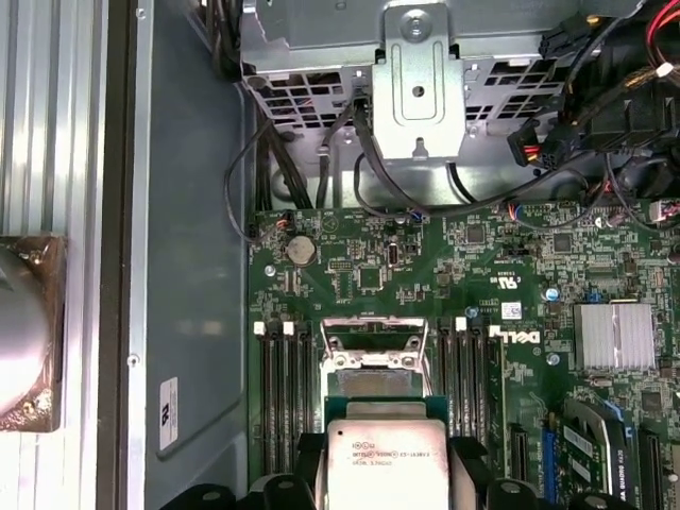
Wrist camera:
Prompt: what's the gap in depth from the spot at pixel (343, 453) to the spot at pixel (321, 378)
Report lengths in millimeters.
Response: 156 millimeters

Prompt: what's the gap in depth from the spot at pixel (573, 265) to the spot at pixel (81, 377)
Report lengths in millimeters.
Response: 57 millimeters

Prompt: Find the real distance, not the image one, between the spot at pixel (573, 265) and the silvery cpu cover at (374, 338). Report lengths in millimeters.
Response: 145 millimeters

